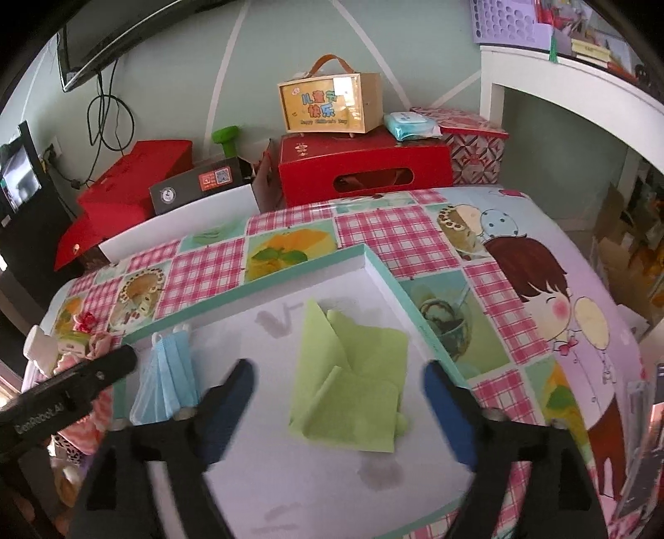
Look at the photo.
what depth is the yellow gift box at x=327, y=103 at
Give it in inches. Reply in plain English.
In this image, the depth of the yellow gift box at x=327, y=103 is roughly 16in.
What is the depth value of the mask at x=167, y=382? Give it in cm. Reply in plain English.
From the viewpoint of this photo, the mask at x=167, y=382 is 17cm away.
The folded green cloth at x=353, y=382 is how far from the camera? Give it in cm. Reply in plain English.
The folded green cloth at x=353, y=382 sits 18cm from the camera.
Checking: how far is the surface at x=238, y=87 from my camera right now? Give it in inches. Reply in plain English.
The camera is separated from the surface at x=238, y=87 by 18in.
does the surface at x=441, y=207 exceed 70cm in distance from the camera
No.
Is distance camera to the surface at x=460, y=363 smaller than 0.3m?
Yes.
